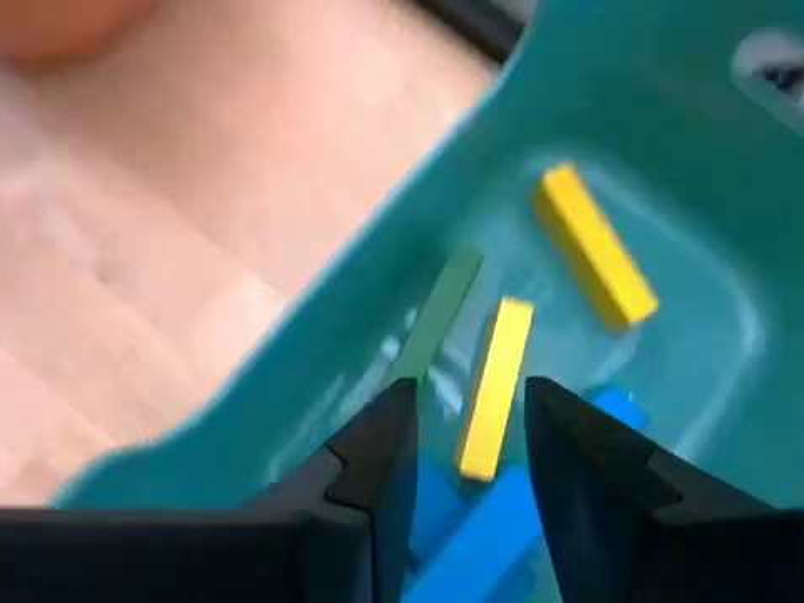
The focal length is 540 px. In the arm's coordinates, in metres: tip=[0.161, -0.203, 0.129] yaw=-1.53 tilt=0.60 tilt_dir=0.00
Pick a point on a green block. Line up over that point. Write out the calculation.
Green block: at (456, 277)
Going straight down, the gripper lands at: (434, 417)
Error right in the picture ≈ 0.007 m
Error up in the picture ≈ 0.056 m
Picture right, in the arm's axes = (cos(yaw), sin(yaw)) = (cos(-1.53), sin(-1.53)) = (0.041, -0.999)
Picture up, in the arm's axes = (-sin(yaw), cos(yaw)) = (0.999, 0.041)
Move = error right * picture right + error up * picture up = 0.007 * (0.041, -0.999) + 0.056 * (0.999, 0.041) = (0.056, -0.005) m
Target = tip + move = (0.161, -0.203) + (0.056, -0.005) = (0.217, -0.208) m
Distance to move = sqrt(0.056^2 + (-0.005)^2) = 0.056 m
Lined up before moving (within 0.02 m)? 0.056 >= 0.02, so no
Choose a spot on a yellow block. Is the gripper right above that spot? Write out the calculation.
Yellow block: at (575, 223)
Going straight down, the gripper lands at: (434, 417)
Error right in the picture ≈ 0.060 m
Error up in the picture ≈ 0.083 m
Picture right, in the arm's axes = (cos(yaw), sin(yaw)) = (cos(-1.53), sin(-1.53)) = (0.041, -0.999)
Picture up, in the arm's axes = (-sin(yaw), cos(yaw)) = (0.999, 0.041)
Move = error right * picture right + error up * picture up = 0.060 * (0.041, -0.999) + 0.083 * (0.999, 0.041) = (0.085, -0.057) m
Target = tip + move = (0.161, -0.203) + (0.085, -0.057) = (0.246, -0.260) m
Distance to move = sqrt(0.085^2 + (-0.057)^2) = 0.102 m
Lined up (within 0.02 m)? 0.102 >= 0.02, so no
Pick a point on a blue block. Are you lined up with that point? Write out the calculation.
Blue block: at (459, 577)
Going straight down, the gripper lands at: (434, 417)
Error right in the picture ≈ 0.008 m
Error up in the picture ≈ -0.058 m
Picture right, in the arm's axes = (cos(yaw), sin(yaw)) = (cos(-1.53), sin(-1.53)) = (0.041, -0.999)
Picture up, in the arm's axes = (-sin(yaw), cos(yaw)) = (0.999, 0.041)
Move = error right * picture right + error up * picture up = 0.008 * (0.041, -0.999) + (-0.058) * (0.999, 0.041) = (-0.058, -0.010) m
Target = tip + move = (0.161, -0.203) + (-0.058, -0.010) = (0.103, -0.213) m
Distance to move = sqrt((-0.058)^2 + (-0.010)^2) = 0.059 m
Lined up (within 0.02 m)? 0.059 >= 0.02, so no
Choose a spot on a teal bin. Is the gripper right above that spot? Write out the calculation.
Teal bin: at (783, 225)
Going straight down, the gripper lands at: (434, 417)
Error right in the picture ≈ 0.146 m
Error up in the picture ≈ 0.079 m
Picture right, in the arm's axes = (cos(yaw), sin(yaw)) = (cos(-1.53), sin(-1.53)) = (0.041, -0.999)
Picture up, in the arm's axes = (-sin(yaw), cos(yaw)) = (0.999, 0.041)
Move = error right * picture right + error up * picture up = 0.146 * (0.041, -0.999) + 0.079 * (0.999, 0.041) = (0.085, -0.143) m
Target = tip + move = (0.161, -0.203) + (0.085, -0.143) = (0.246, -0.346) m
Distance to move = sqrt(0.085^2 + (-0.143)^2) = 0.166 m
Lined up (within 0.02 m)? 0.166 >= 0.02, so no
